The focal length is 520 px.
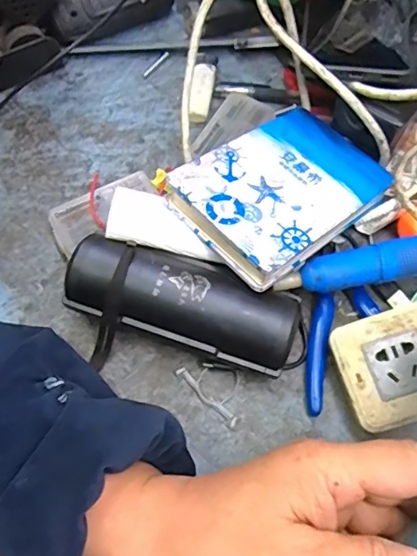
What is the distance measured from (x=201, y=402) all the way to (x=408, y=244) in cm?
17.5

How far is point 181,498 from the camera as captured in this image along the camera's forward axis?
23.1 cm

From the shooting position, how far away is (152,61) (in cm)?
46.5

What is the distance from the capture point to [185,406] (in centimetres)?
35.0

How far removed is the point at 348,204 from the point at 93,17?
0.906 ft

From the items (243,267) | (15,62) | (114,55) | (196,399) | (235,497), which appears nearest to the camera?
(235,497)

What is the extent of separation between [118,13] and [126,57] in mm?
37

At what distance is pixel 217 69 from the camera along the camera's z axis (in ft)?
1.502

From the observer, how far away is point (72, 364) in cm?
32.7

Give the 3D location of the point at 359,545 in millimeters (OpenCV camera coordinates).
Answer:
(63, 111, 216)

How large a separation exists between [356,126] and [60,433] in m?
0.281

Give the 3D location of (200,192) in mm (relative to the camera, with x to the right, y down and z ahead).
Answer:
(-5, -55, 331)

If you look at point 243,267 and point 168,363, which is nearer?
point 243,267

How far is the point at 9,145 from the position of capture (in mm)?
427

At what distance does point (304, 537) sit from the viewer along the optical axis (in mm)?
207

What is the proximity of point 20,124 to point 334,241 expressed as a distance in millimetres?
277

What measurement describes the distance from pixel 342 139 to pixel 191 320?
18.8 cm

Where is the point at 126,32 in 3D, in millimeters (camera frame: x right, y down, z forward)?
(-74, -223, 467)

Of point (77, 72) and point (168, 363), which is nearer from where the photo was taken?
point (168, 363)

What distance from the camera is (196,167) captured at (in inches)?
13.53

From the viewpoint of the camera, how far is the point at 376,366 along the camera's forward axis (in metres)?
0.324

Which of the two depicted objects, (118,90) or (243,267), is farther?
(118,90)

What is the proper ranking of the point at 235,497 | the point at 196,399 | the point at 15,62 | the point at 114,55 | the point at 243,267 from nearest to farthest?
the point at 235,497 → the point at 243,267 → the point at 196,399 → the point at 15,62 → the point at 114,55
